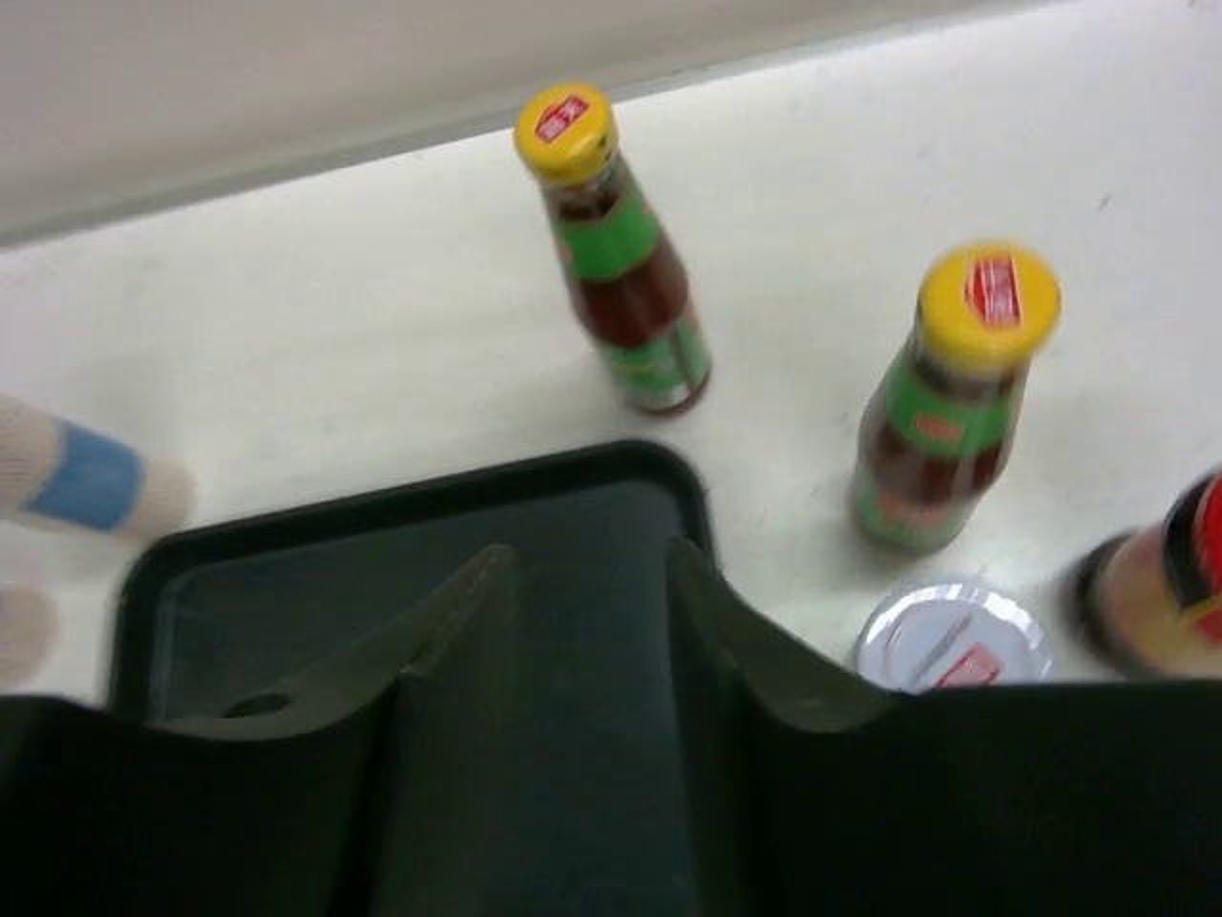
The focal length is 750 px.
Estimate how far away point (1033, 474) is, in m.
0.35
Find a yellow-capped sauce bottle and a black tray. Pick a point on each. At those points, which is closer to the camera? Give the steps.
Yellow-capped sauce bottle: pixel (625, 276), depth ≈ 28.9 cm
Black tray: pixel (231, 606), depth ≈ 43.0 cm
Compare the depths: 28.9 < 43.0
Answer: yellow-capped sauce bottle
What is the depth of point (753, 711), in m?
0.07
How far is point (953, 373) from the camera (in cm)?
19.9
